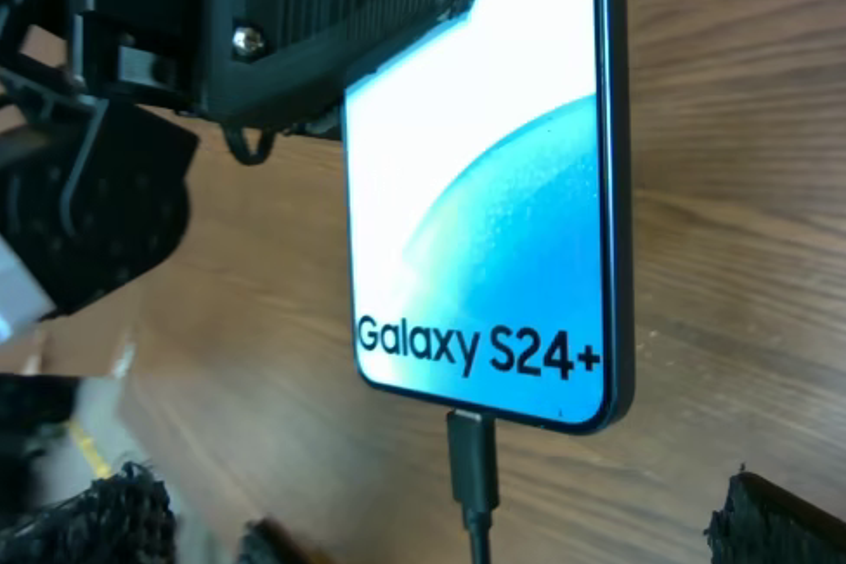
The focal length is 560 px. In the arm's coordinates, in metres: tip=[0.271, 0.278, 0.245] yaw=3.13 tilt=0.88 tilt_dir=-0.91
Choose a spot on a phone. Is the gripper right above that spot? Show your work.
Phone: at (486, 120)
Going straight down, the gripper lands at: (749, 445)
Error right in the picture ≈ 0.008 m, ignoring height (the point only appears left of the landing spot because of the viewpoint)
Error up in the picture ≈ 0.067 m
Picture right, in the arm's axes = (cos(yaw), sin(yaw)) = (cos(3.13), sin(3.13)) = (-1.000, 0.012)
Picture up, in the arm's axes = (-sin(yaw), cos(yaw)) = (-0.012, -1.000)
Move = error right * picture right + error up * picture up = 0.008 * (-1.000, 0.012) + 0.067 * (-0.012, -1.000) = (-0.009, -0.067) m
Target = tip + move = (0.271, 0.278) + (-0.009, -0.067) = (0.262, 0.211) m
Distance to move = sqrt((-0.009)^2 + (-0.067)^2) = 0.068 m
Lined up (within 0.02 m)? 0.068 >= 0.02, so no
